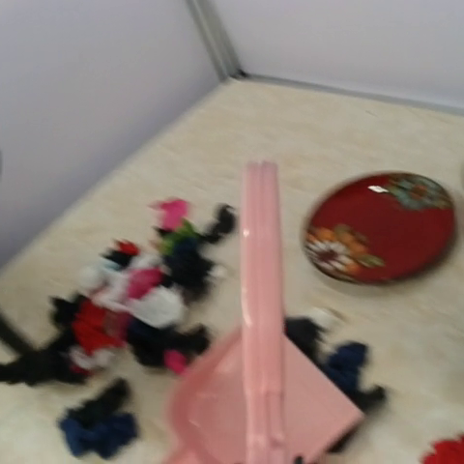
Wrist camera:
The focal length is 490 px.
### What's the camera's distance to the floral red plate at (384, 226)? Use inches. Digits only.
20.0

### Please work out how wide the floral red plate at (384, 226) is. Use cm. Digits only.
15.8

